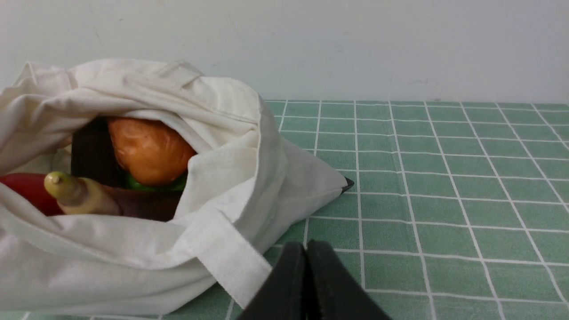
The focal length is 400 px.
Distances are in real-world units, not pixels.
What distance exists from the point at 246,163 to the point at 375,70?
1.157 feet

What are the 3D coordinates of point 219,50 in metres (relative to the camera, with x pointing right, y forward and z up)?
(-0.102, 0.565, 0.164)

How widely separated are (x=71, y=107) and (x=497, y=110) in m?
0.52

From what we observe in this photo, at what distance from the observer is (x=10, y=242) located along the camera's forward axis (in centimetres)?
20.6

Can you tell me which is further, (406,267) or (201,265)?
(406,267)

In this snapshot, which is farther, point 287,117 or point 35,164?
point 287,117

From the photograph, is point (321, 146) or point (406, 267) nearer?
point (406, 267)

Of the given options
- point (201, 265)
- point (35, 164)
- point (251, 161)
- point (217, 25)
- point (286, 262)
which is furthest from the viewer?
point (217, 25)

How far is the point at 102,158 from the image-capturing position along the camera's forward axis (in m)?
0.33

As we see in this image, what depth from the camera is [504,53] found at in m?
0.53

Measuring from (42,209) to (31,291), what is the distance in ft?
0.15

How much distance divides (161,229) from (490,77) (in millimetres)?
497

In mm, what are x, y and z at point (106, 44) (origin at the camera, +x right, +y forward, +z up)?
(-262, 570, 173)

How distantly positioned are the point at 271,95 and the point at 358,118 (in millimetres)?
140

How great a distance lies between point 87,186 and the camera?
227mm

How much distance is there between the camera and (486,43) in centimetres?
52.5

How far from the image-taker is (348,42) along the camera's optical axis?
54.1 cm

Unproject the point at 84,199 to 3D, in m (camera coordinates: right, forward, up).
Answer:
(-0.115, 0.223, -0.018)

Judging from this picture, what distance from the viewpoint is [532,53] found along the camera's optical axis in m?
0.53

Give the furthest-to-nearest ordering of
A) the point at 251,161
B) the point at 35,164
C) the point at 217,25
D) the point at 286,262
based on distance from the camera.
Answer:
the point at 217,25 > the point at 35,164 > the point at 251,161 > the point at 286,262

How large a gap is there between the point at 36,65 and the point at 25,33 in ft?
1.04

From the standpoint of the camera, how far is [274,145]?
25.9cm

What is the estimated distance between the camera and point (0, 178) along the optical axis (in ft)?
0.76
